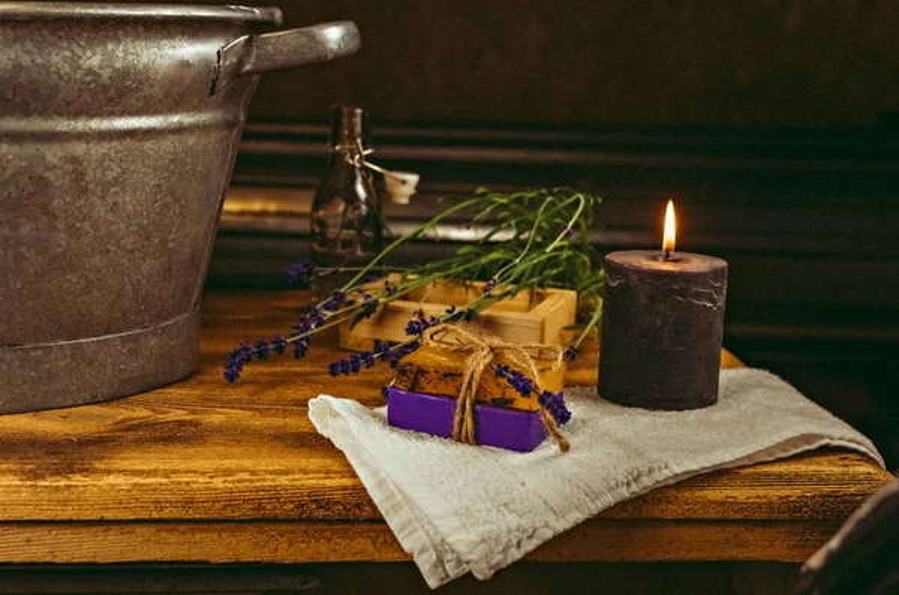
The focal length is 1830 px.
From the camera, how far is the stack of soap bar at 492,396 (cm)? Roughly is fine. around 93 cm
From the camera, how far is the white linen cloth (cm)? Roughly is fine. around 89 cm
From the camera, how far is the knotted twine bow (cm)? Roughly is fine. around 92 cm
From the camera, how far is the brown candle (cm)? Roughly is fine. around 99 cm
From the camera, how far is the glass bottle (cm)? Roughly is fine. around 126 cm
